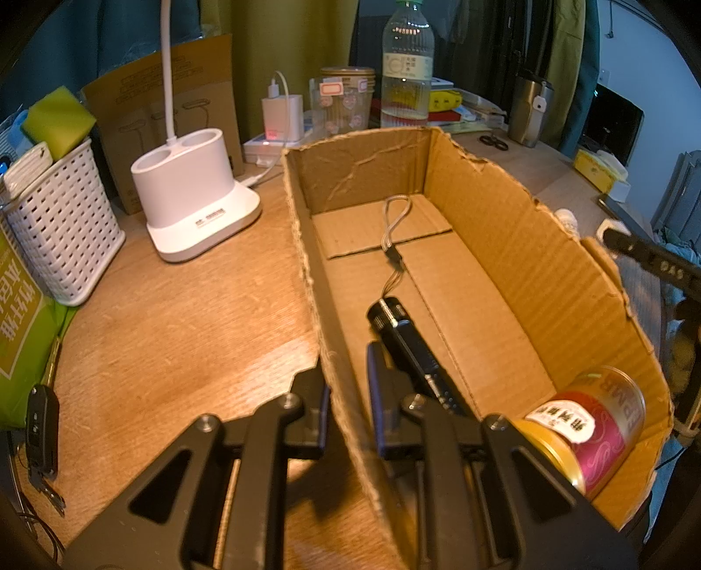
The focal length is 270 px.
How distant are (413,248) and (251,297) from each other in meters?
0.12

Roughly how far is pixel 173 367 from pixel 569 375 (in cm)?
22.8

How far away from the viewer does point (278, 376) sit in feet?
0.43

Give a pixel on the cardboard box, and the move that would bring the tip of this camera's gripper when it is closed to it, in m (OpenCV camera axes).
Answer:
(516, 246), offset (0.103, -0.058, 0.009)

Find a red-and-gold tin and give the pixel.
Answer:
[586,428]

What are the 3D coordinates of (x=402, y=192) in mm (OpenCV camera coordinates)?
(49, -81, 222)

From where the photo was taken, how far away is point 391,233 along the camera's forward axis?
0.20 m

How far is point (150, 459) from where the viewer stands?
0.09 m

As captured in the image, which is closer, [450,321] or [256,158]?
[450,321]

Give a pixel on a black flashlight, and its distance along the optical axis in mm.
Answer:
(405,347), 124 mm

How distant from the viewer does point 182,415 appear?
0.11 meters

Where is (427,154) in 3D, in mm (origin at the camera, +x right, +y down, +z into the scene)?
(67, -109, 199)

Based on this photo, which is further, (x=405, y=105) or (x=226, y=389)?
(x=405, y=105)

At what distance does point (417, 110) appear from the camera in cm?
27.4

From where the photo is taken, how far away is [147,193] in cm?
16.7

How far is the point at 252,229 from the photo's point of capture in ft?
0.69

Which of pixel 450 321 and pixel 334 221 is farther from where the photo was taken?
pixel 334 221

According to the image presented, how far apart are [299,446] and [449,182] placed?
0.649 feet

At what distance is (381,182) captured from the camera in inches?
8.30
